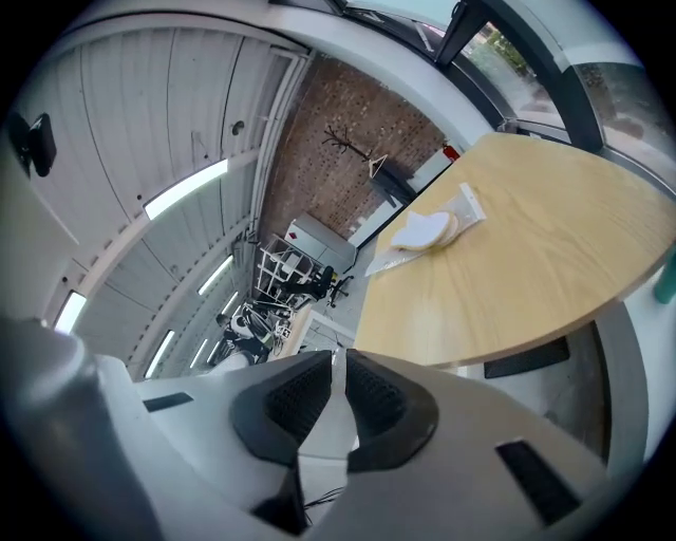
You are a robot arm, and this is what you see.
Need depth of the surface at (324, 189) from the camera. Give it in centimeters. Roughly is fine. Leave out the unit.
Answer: 282
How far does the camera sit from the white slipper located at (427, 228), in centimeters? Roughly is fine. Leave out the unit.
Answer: 30
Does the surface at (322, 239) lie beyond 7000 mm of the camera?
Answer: No
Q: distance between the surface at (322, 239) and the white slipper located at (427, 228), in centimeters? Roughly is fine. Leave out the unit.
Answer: 301
